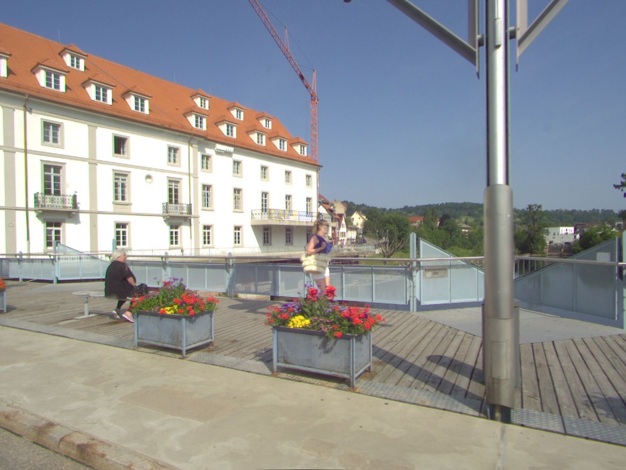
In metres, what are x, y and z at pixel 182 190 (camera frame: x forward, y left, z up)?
(32.93, 11.30, 3.65)

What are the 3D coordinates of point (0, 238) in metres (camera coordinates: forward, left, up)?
(22.92, 19.01, -0.19)

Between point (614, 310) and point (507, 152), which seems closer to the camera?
point (507, 152)

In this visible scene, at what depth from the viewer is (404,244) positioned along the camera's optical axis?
78.1 metres

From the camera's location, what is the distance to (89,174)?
88.6ft

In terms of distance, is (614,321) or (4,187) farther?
(4,187)

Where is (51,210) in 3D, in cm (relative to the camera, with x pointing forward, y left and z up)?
(2507, 1738, 152)

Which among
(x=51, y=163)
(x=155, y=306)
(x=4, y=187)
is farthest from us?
(x=51, y=163)

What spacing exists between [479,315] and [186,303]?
16.9 feet

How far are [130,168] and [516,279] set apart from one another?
1228 inches

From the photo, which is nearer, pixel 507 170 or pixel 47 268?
pixel 507 170

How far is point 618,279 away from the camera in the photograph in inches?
240

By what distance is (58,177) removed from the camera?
96.8 ft

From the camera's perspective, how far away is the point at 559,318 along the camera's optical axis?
6.89m

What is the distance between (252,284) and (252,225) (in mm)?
30830

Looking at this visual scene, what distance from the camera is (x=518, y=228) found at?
2878 mm

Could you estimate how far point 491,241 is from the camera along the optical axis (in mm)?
3010

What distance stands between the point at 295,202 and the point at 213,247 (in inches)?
504

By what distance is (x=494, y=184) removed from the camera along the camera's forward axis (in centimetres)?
303

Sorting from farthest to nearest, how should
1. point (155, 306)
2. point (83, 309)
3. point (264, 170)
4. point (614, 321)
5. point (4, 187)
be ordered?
point (264, 170) > point (4, 187) > point (83, 309) > point (614, 321) > point (155, 306)

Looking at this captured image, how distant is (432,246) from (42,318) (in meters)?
7.48

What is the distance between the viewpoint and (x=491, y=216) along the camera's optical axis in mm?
3011

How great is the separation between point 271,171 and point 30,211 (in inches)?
909
